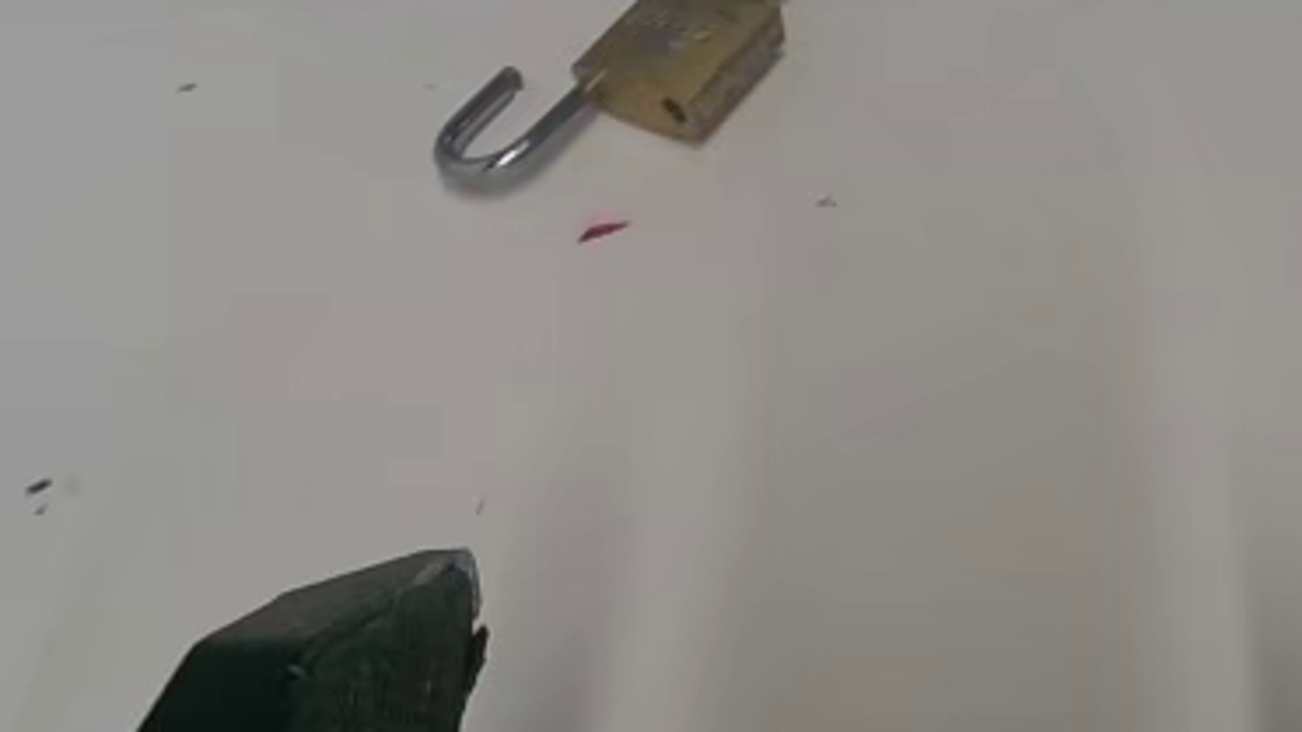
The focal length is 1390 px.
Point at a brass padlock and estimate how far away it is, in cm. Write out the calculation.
Location: (691, 47)
Edge pixels: (456, 187), (776, 6)
Apparent size = √((776 - 456)² + (187 - 6)²) = 368 px
Actual size ≈ 5.3 cm
Depth = focal length × actual size / apparent size = 1390 × 5.3 / 368 = 20.0 cm
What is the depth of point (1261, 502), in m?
0.15
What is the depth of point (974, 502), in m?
0.16
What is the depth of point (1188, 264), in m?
0.17
